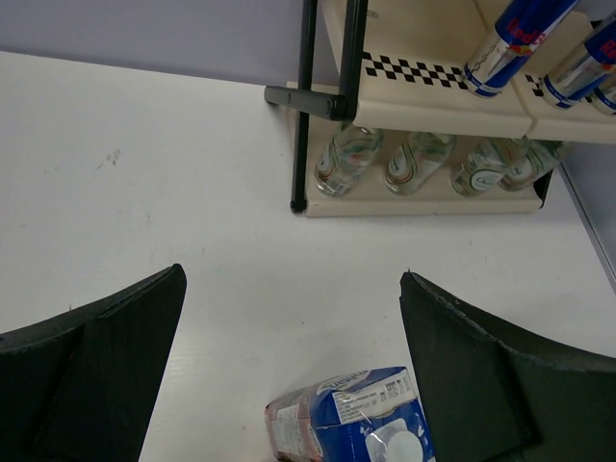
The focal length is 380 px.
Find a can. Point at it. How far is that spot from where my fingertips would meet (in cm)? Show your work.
Where the fingertips would meet: at (291, 278), depth ~ 14.9 cm
Can: at (526, 21), depth ~ 36.3 cm
Ahead = object depth - fingertip depth = 36.3 - 14.9 = 21.4 cm
Right of the fingertips ~ 22.0 cm
Down from the fingertips ~ -22.4 cm
Distance = sqrt(ahead**2 + right**2 + down**2) = sqrt(21.4**2 + 22.0**2 + (-22.4)**2) = 38.0 cm
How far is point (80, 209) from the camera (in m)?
0.48
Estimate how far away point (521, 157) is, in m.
0.56
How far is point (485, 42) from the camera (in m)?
0.41
